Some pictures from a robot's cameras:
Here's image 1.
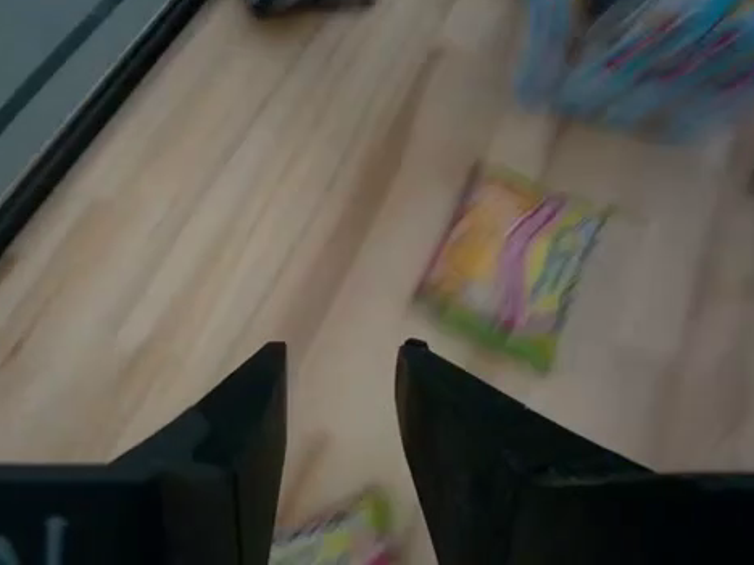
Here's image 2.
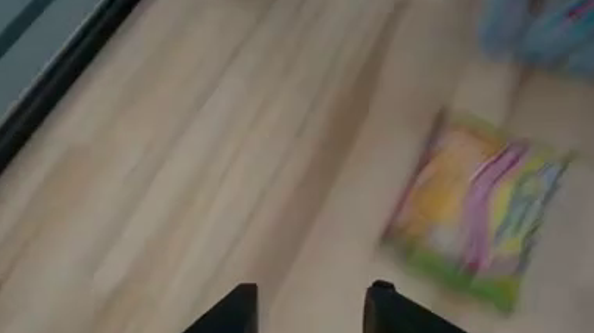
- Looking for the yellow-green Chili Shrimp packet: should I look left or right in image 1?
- right
